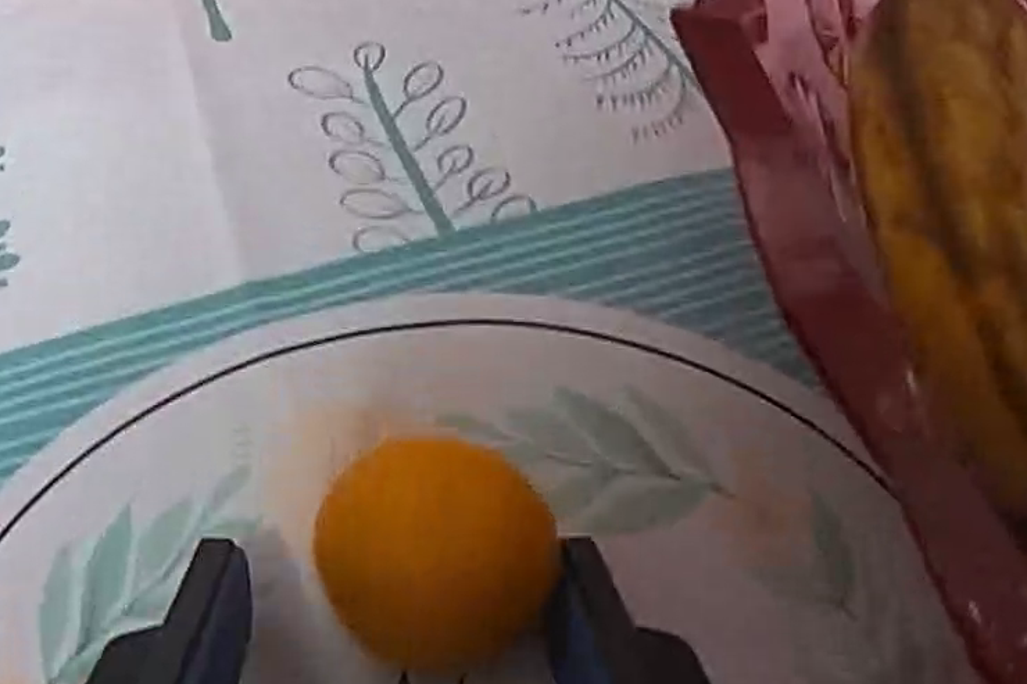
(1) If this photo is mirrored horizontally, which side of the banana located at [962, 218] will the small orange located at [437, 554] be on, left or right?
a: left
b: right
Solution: b: right
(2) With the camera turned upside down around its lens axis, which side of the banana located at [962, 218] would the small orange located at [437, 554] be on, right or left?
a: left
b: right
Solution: b: right
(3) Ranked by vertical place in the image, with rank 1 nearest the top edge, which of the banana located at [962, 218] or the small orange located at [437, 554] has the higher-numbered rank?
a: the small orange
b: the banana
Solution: a: the small orange
